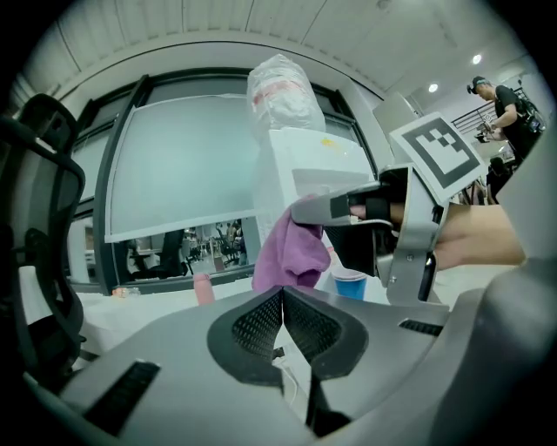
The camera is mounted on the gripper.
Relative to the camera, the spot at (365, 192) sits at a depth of 9 centimetres.
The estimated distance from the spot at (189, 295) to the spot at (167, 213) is 52 centimetres.
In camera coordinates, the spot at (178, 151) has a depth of 74 centimetres.
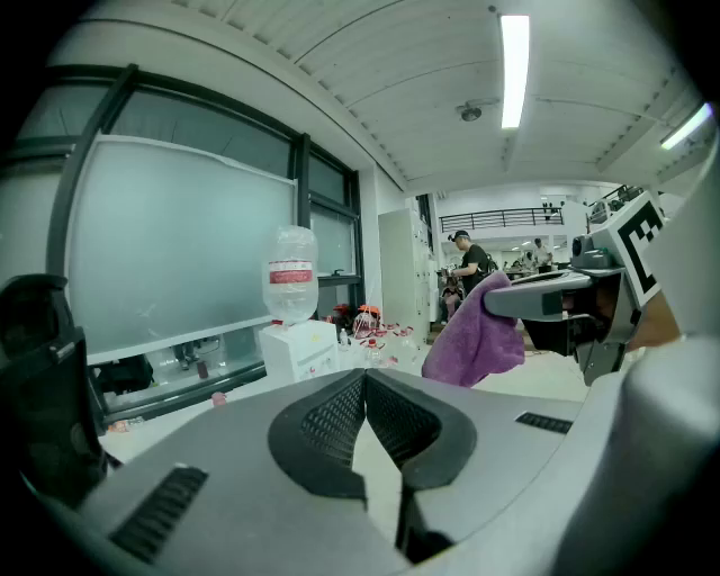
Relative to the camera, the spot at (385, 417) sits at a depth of 8 centimetres.
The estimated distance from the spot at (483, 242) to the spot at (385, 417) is 739 centimetres.
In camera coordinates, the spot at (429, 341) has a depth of 214 centimetres.
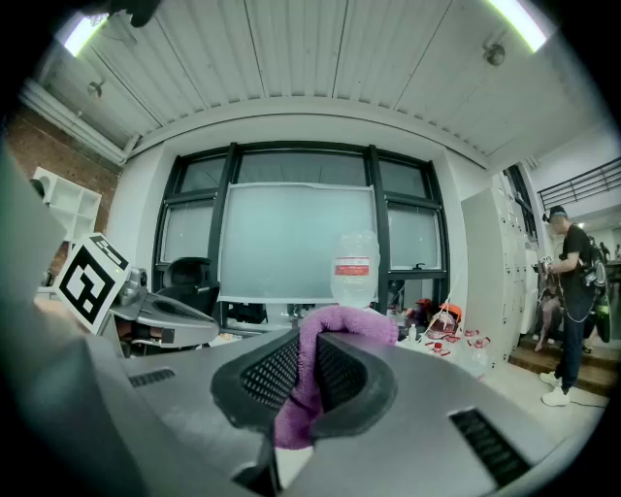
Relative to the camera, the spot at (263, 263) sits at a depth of 138 centimetres.
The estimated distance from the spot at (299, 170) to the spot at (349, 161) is 64 centimetres.
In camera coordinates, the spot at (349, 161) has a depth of 160 centimetres.
